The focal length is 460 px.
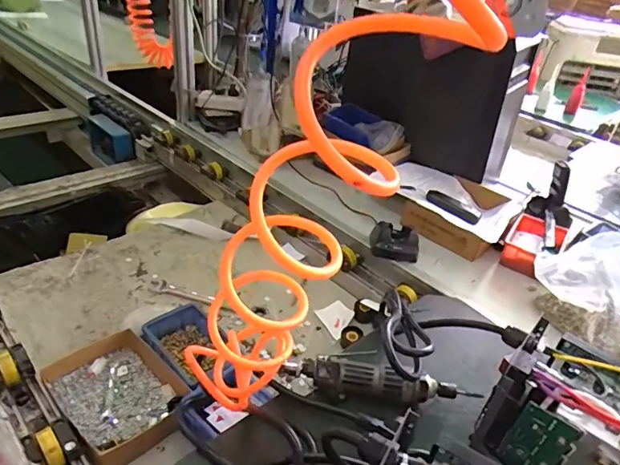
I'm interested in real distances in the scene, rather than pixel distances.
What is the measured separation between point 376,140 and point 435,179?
0.163 metres

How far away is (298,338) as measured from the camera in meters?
0.774

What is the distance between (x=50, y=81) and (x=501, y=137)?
127.0 centimetres

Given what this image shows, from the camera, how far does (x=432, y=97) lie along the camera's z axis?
3.392ft

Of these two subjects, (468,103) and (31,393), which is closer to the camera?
(31,393)

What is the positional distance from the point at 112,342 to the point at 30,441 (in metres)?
0.170

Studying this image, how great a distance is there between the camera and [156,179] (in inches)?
47.74

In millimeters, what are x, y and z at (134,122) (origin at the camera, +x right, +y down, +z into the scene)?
(-496, -311, 1291)

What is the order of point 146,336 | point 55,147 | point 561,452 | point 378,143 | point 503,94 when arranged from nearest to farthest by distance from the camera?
point 561,452 < point 146,336 < point 503,94 < point 378,143 < point 55,147

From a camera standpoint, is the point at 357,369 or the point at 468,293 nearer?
the point at 357,369

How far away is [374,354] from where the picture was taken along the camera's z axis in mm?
597

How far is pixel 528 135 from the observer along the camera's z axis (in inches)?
64.57

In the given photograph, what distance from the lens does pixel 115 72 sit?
61.25 inches

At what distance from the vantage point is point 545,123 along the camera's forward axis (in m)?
1.671

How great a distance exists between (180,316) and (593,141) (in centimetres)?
140.9

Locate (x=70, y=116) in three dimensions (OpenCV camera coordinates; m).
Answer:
(-0.729, -0.352, 1.391)

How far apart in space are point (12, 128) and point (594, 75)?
92.98 inches

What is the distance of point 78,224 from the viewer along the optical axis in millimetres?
1078

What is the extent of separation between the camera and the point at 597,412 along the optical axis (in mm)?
414

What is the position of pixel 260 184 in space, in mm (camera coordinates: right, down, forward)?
(-32, -31, 293)

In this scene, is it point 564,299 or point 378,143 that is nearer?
point 564,299

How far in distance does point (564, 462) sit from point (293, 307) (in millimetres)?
480

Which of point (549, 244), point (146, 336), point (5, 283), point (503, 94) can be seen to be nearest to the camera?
point (146, 336)
